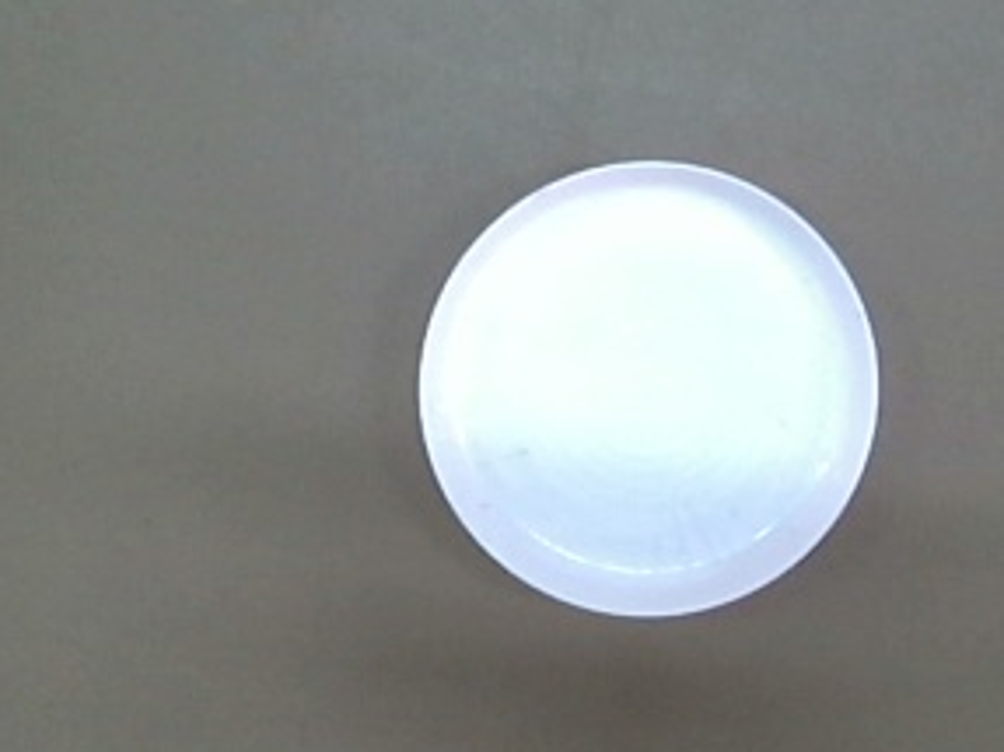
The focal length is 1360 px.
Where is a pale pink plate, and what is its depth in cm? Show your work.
Position in the image: (652, 389)
Opposite edges: (486, 552), (810, 228)
Span in pixels = sqrt((810 - 486)^2 + (552 - 228)^2) = 458 px
Real span ≈ 18.7 cm
Distance from the camera = focal length * real span / span in pixels = 1360 * 18.7 / 458 = 55.5 cm
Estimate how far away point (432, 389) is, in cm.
55.2
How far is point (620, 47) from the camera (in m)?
0.543
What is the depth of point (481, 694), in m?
0.587
